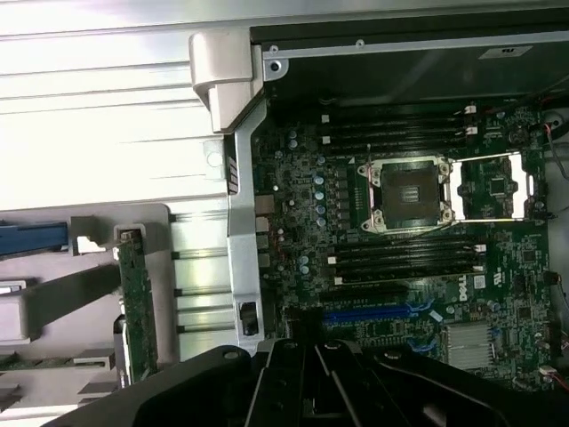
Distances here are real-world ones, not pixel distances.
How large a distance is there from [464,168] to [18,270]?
472mm

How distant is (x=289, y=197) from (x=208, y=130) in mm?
111

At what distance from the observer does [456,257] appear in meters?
0.353

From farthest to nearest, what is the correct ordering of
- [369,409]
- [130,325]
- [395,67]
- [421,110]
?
[421,110] → [130,325] → [395,67] → [369,409]

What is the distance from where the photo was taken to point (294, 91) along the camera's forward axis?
28.8 cm

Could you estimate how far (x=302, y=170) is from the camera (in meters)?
0.350

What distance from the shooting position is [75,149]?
1.198ft

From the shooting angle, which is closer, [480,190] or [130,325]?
[130,325]

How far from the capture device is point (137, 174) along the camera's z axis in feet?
1.202

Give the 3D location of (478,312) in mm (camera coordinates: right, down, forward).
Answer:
(202, 98, 359)

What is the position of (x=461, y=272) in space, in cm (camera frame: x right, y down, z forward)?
(17.4, 5.4, 34.0)

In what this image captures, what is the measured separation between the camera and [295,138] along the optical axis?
0.348 m

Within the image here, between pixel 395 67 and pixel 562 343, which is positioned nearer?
pixel 395 67

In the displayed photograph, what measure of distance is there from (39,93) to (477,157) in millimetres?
459

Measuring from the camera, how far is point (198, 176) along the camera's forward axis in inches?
14.42

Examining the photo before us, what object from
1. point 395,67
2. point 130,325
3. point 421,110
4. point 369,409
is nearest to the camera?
point 369,409

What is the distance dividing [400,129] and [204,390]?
1.056 ft

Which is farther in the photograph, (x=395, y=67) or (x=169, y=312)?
(x=169, y=312)

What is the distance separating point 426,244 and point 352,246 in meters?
0.076

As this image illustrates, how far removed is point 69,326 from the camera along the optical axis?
36.6 centimetres

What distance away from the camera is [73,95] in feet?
1.193

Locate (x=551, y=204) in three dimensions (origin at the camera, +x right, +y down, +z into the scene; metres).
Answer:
(0.282, -0.014, 0.364)

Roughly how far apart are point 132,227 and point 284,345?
25.9 centimetres
